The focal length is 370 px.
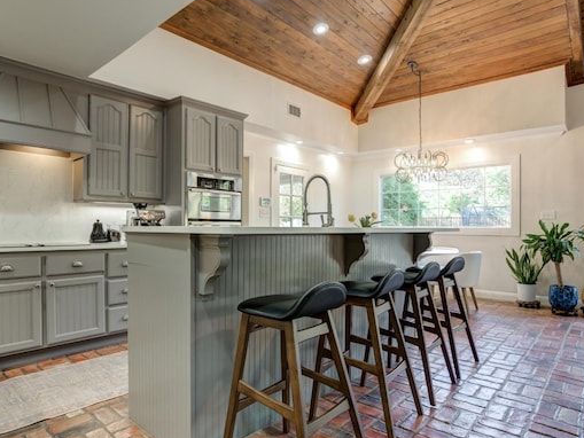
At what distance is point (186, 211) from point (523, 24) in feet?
15.8

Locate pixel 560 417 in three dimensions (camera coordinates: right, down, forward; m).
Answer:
(1.56, 1.16, 2.15)

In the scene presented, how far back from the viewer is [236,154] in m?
4.48

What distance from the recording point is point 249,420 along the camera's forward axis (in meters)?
1.91

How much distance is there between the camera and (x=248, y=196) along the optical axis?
5.37 meters

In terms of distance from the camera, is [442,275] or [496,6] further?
[496,6]

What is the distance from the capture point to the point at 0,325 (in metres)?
2.74

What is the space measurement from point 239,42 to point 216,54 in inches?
12.5

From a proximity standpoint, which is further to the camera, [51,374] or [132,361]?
[51,374]

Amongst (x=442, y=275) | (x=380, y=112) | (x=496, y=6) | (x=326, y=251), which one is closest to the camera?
(x=326, y=251)

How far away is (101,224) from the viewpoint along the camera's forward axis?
3.85 meters

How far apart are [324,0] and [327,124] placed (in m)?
2.14

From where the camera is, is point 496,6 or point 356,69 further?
point 356,69

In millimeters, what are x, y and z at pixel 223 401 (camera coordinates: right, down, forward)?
(-342, 904, 1795)

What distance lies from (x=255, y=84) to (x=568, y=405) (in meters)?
4.64

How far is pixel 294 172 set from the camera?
6.11 m

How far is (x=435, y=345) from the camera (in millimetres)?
2499

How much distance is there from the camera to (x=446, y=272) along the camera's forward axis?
2.93 m

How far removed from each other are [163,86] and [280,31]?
66.0 inches

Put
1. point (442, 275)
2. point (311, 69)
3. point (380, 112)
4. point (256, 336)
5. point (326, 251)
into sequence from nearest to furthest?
point (256, 336) < point (326, 251) < point (442, 275) < point (311, 69) < point (380, 112)

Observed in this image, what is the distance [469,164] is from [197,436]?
5.80m

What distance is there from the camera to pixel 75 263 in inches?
123

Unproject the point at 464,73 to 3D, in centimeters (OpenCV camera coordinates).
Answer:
(262, -221, 574)
